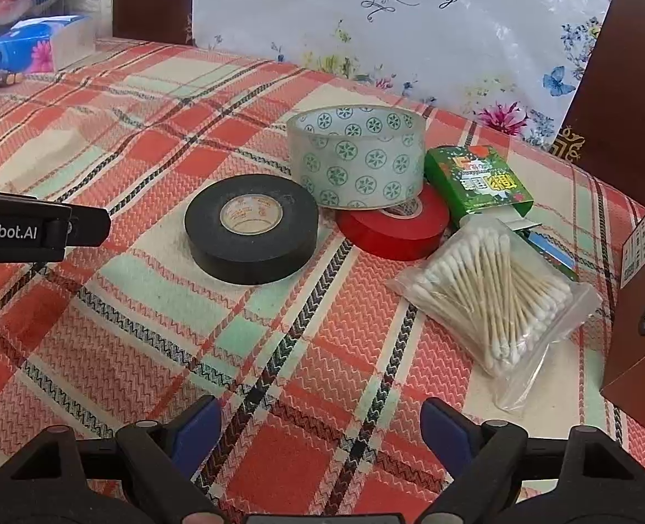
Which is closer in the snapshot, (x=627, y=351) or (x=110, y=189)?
(x=627, y=351)

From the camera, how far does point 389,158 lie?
0.715ft

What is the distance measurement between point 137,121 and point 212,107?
64 millimetres

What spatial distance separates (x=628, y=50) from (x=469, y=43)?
6.86 inches

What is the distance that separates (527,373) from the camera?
177mm

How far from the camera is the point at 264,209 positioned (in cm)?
22.7

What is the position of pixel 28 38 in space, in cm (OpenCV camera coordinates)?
(-35.1, -28.3, 34.2)

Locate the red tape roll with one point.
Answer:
[392,228]

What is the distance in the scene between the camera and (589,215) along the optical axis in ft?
1.03

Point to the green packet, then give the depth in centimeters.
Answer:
[477,185], 24.9 centimeters

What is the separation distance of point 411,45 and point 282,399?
383mm

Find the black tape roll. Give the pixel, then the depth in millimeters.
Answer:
(251, 227), 217 millimeters

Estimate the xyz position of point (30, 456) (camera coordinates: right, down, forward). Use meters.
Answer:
(-0.062, 0.039, 0.062)

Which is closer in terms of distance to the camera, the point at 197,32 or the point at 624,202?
the point at 624,202

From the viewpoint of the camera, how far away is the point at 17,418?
0.13m

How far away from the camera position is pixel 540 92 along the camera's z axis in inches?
14.31

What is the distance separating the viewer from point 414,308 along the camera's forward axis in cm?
21.4

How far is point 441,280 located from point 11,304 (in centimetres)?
22.6

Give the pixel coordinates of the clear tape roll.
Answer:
(357, 155)

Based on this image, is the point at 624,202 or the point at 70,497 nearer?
the point at 70,497

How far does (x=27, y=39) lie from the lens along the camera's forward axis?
0.34 meters
